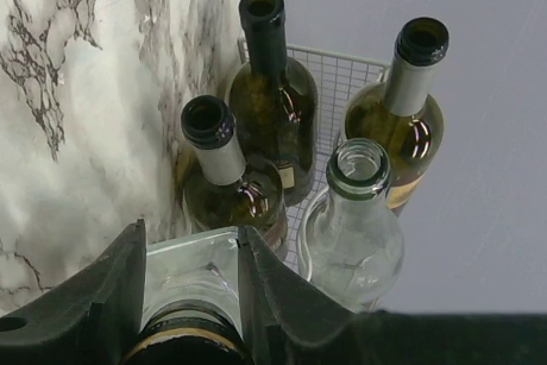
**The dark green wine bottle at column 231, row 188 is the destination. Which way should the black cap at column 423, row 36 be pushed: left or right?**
left

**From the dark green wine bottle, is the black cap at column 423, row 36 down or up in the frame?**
up

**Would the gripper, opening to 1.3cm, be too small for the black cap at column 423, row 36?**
yes

